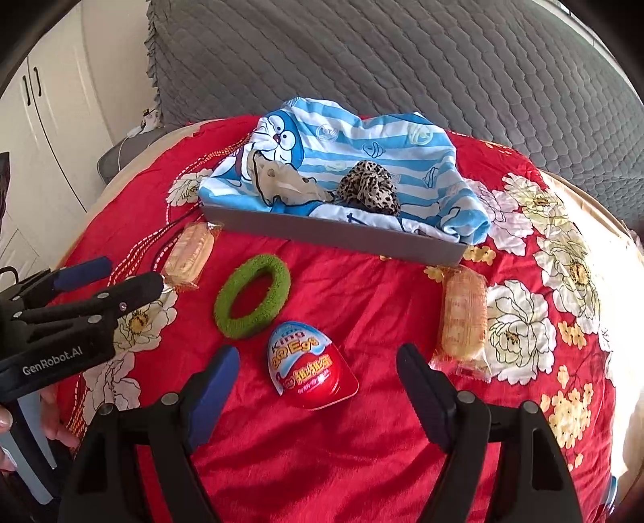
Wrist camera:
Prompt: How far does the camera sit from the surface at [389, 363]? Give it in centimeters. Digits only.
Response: 17.2

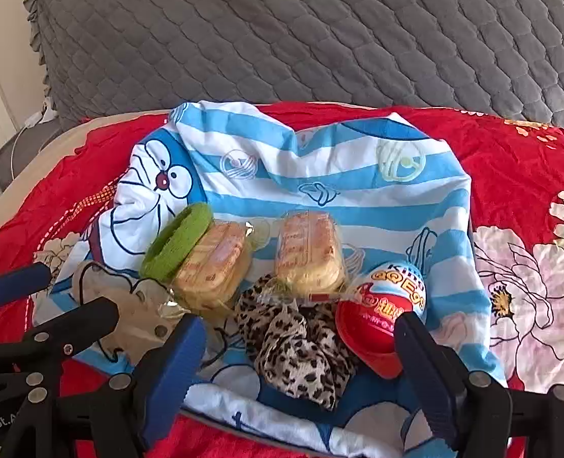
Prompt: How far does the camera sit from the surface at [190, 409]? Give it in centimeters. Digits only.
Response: 14.5

